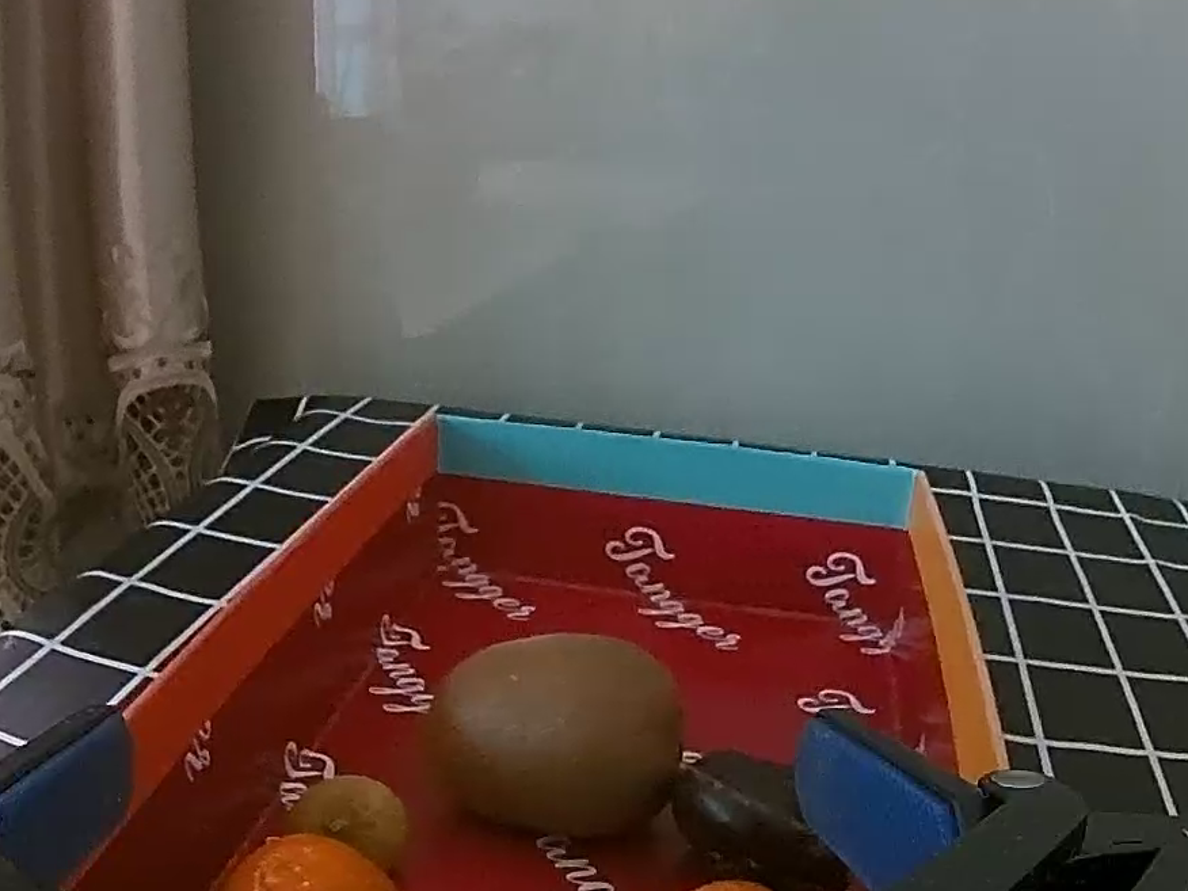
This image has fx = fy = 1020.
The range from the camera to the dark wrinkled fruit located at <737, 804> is 19.1 centimetres.
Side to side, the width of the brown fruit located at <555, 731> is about 5.7 centimetres.
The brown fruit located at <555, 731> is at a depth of 21.2 centimetres.
